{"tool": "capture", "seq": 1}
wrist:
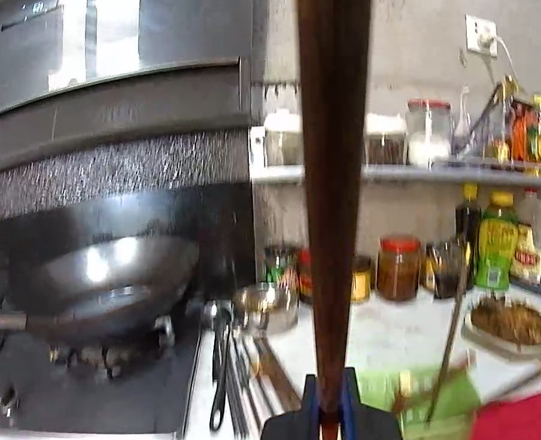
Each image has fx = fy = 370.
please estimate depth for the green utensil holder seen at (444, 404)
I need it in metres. About 0.290 m.
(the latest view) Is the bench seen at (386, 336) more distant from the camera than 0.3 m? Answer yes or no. Yes.
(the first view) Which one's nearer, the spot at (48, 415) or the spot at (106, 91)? The spot at (48, 415).
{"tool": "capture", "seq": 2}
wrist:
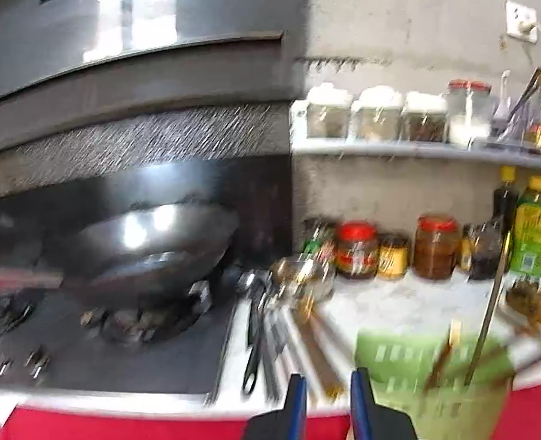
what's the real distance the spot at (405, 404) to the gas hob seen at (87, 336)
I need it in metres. About 0.544 m.
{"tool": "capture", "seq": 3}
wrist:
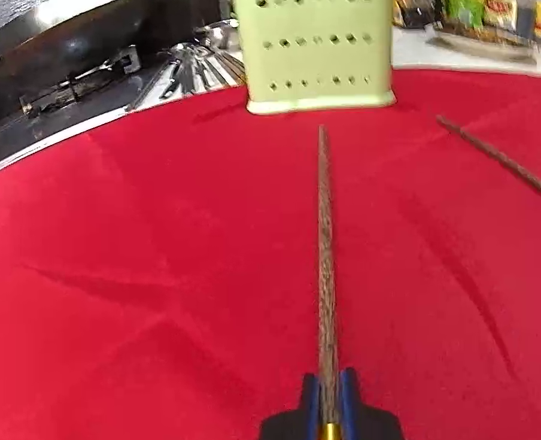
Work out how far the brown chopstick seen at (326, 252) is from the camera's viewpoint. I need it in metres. About 0.175 m.
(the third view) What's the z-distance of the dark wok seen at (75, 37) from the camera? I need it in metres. About 0.453 m.
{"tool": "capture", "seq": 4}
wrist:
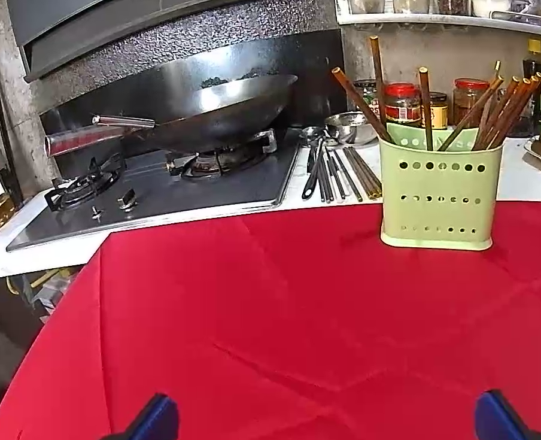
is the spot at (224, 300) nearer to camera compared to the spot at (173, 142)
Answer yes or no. Yes.
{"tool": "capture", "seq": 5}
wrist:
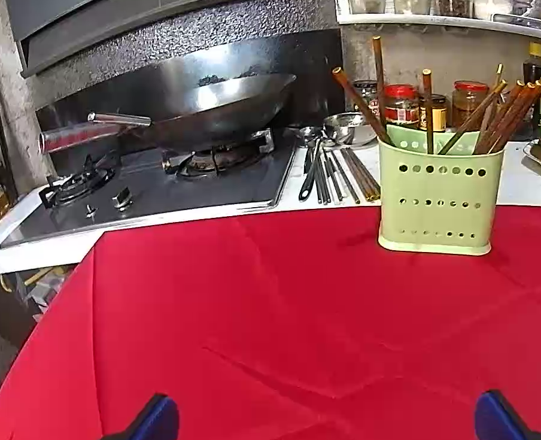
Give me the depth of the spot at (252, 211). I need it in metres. About 0.578 m.
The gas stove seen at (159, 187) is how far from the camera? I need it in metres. About 0.740 m.
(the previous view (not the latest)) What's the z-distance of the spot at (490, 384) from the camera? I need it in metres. About 0.243 m.
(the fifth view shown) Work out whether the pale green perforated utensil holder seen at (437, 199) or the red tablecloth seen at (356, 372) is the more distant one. The pale green perforated utensil holder.
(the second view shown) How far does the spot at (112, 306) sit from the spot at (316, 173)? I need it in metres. About 0.471 m.
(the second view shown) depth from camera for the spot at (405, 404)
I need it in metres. About 0.244 m.
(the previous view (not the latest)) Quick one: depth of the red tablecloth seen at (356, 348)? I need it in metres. About 0.312 m.
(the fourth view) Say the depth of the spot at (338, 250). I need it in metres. About 0.449 m.
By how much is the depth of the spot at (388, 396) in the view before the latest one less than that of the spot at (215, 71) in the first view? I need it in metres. 0.409 m.
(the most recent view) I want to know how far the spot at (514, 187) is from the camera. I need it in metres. About 0.539 m.
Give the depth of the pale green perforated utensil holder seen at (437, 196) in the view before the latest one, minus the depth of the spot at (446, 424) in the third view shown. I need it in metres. 0.281 m.
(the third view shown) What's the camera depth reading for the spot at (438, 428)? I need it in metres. About 0.104 m.
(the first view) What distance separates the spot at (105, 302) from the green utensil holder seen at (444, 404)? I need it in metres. About 0.612 m.
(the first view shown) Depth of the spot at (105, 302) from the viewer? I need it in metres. About 0.656 m.
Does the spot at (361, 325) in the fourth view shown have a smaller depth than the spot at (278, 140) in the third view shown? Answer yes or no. No.
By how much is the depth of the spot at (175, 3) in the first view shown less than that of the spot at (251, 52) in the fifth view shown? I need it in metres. 0.247 m.
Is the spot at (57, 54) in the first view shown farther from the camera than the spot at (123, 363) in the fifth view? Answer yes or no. Yes.
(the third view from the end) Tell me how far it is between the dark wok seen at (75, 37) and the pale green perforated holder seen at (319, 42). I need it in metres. About 0.388 m.
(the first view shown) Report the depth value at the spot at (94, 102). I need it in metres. About 0.663 m.
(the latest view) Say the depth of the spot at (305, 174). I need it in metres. About 0.678 m.
